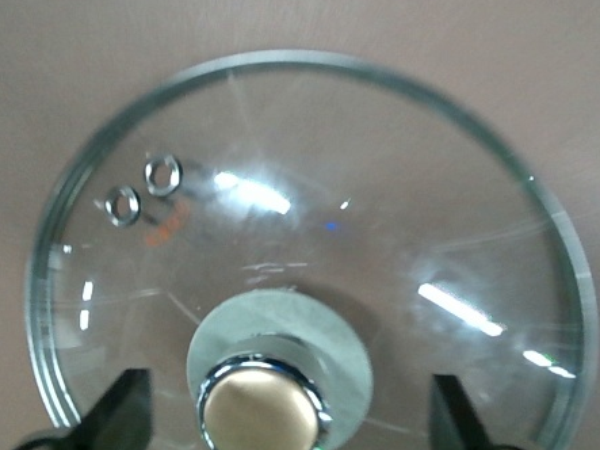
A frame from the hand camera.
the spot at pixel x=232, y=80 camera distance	210 mm
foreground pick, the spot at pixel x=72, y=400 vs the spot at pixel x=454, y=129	the spot at pixel x=454, y=129
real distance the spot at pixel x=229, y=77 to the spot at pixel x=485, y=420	182 mm
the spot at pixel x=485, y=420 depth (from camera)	228 mm
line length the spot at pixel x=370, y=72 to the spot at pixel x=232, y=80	55 mm
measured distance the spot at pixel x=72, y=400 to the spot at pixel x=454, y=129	214 mm
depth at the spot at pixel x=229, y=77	210 mm
